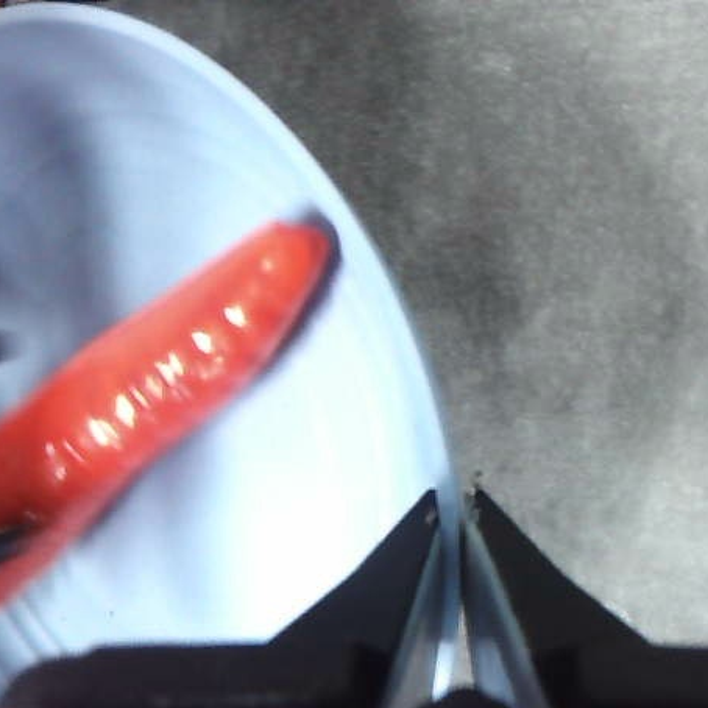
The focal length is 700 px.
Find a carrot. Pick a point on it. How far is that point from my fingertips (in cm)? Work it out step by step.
Where the fingertips would meet: pixel (459, 541), depth: about 12.3 cm
Carrot: pixel (162, 392), depth: about 16.0 cm
Forward = object depth - fingertip depth = 16.0 - 12.3 = 3.7 cm
Right of the fingertips: about -6.7 cm
Down from the fingertips: about -2.5 cm
Total distance = sqrt(forward^2 + right^2 + down^2) = sqrt(3.7^2 + (-6.7)^2 + (-2.5)^2) = 8.1 cm
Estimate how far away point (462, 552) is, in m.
0.121
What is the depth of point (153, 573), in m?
0.179
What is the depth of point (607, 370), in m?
0.192
